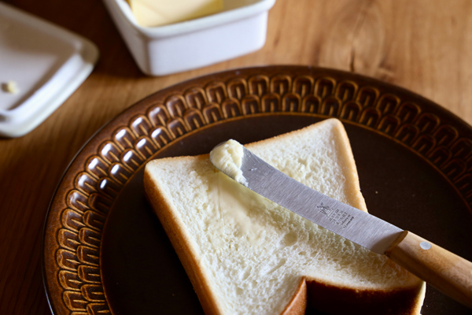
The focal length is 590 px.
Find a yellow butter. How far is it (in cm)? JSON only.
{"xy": [229, 160], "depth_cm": 34.5}
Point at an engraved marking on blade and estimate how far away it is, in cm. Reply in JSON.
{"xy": [336, 215], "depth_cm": 32.2}
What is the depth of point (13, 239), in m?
0.354
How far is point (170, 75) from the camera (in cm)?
44.2
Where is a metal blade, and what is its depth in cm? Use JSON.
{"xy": [318, 206], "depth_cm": 32.7}
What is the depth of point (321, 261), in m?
0.320
